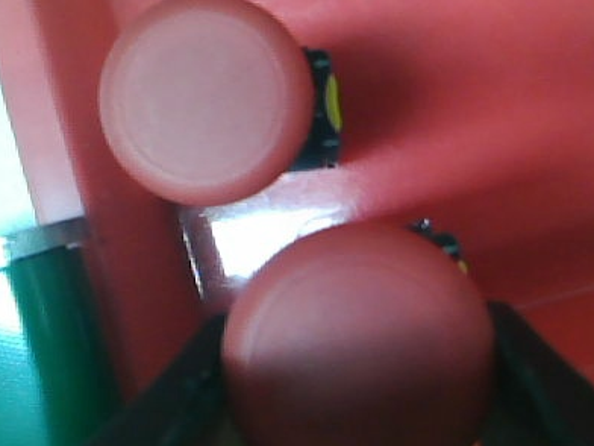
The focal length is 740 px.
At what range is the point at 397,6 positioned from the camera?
188 millimetres

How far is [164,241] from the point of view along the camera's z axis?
193mm

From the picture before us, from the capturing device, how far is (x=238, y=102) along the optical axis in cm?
12.5

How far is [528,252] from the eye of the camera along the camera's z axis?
0.190 meters

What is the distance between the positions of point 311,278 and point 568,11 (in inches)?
4.91

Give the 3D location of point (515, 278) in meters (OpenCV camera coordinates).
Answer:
(0.057, 0.014, 0.191)

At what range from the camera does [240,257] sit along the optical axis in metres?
0.198

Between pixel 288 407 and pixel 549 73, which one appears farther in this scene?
pixel 549 73

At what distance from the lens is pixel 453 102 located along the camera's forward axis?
0.618ft

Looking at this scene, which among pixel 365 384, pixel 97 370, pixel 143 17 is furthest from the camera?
pixel 97 370

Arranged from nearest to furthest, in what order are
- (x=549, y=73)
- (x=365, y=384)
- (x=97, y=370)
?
(x=365, y=384) < (x=97, y=370) < (x=549, y=73)

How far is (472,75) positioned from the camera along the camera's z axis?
0.187 m

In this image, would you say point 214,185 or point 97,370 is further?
point 97,370

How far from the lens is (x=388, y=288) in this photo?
97 mm

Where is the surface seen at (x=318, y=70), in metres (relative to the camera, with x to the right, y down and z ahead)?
(0.005, -0.032, 0.156)

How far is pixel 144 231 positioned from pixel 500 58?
0.328 feet

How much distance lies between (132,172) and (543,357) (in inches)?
2.89

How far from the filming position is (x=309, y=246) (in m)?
0.102

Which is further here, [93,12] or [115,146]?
[93,12]

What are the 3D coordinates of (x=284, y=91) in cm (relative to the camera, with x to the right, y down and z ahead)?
(-0.2, -2.2, 12.5)

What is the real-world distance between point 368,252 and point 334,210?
9.5 centimetres

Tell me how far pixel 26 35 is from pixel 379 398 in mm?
127
